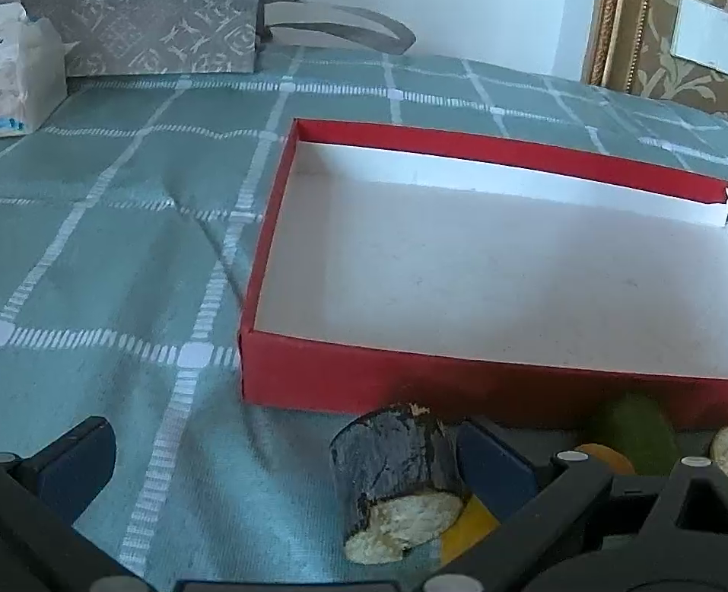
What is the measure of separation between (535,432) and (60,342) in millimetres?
185

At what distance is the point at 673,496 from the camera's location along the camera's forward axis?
8.1 centimetres

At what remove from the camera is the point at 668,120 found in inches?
22.44

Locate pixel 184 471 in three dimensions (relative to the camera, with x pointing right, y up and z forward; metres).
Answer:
(-0.056, -0.056, 0.169)

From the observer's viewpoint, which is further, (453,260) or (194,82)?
(194,82)

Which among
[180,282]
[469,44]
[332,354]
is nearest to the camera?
[332,354]

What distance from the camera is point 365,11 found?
556 millimetres

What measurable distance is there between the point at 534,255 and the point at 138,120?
11.45 inches

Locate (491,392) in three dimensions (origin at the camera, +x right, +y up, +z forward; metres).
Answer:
(0.042, -0.032, 0.184)

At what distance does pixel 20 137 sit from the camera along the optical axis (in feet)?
1.150

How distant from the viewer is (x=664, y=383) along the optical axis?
180mm

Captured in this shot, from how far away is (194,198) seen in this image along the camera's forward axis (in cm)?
30.0

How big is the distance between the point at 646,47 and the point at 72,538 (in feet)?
2.716

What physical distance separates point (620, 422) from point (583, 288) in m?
0.114

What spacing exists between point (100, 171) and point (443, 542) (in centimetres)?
28.5

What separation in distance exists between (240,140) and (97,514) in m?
0.276

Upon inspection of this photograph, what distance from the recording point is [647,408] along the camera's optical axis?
176 mm

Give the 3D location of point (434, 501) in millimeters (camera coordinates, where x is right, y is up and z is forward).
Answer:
(19, -53, 140)

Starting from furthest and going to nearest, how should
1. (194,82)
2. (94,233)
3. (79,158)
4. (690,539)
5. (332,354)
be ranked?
1. (194,82)
2. (79,158)
3. (94,233)
4. (332,354)
5. (690,539)

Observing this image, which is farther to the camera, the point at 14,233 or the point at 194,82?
the point at 194,82

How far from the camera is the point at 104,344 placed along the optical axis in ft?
0.672

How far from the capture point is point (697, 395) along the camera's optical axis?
187 millimetres

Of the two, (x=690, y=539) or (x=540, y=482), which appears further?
(x=540, y=482)
